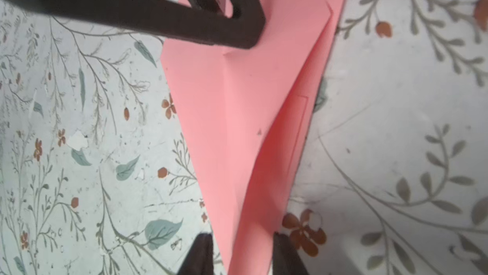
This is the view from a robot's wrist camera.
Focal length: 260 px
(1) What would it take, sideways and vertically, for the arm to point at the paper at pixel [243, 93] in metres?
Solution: right: 0.00 and up: 0.03
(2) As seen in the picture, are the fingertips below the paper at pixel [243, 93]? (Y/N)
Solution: Y
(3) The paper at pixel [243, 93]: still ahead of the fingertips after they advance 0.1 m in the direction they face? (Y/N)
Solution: N
